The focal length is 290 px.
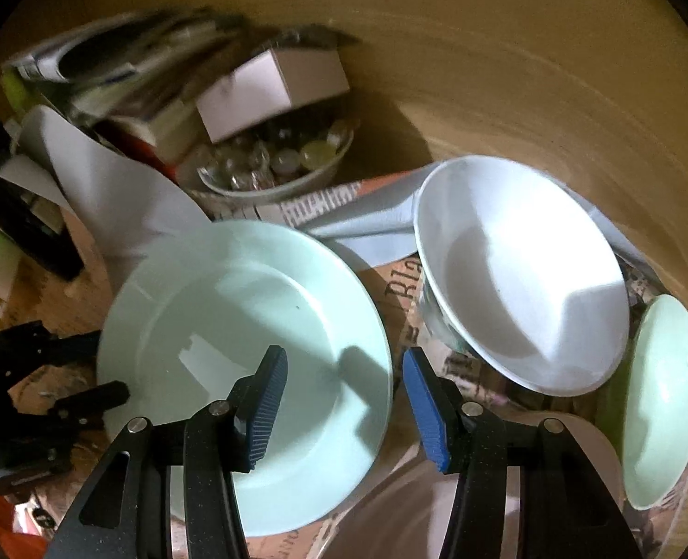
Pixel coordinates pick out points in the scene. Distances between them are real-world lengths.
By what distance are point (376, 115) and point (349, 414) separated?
18.6cm

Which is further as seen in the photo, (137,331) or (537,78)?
(137,331)

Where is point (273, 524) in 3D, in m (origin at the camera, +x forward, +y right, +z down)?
(0.094, -0.033, 0.114)

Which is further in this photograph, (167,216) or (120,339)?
(167,216)

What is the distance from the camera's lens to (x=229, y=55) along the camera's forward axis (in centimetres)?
10.7

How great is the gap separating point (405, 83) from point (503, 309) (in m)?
0.15

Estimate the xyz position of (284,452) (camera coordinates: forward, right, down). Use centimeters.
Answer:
(11.7, -2.8, 8.2)

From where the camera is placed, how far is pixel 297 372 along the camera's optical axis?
13.5cm

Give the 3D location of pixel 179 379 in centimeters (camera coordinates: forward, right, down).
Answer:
(13.5, -9.3, 5.6)

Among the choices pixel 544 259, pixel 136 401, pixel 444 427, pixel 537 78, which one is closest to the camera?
pixel 444 427

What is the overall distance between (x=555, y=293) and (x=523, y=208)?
0.06 metres

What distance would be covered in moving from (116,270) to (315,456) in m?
0.17

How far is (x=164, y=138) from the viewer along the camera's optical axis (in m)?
0.13

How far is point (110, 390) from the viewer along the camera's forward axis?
0.11 m

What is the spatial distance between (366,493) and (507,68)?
0.758ft

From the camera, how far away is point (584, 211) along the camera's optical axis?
12.8cm

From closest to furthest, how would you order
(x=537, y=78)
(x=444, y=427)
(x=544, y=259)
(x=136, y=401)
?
(x=444, y=427) < (x=537, y=78) < (x=136, y=401) < (x=544, y=259)

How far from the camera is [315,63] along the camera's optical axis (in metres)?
0.12

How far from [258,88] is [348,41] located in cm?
7.3

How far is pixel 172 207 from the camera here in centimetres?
16.1

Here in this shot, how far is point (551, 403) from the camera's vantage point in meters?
0.12

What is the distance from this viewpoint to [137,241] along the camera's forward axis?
6.25 inches

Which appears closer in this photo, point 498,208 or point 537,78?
point 537,78
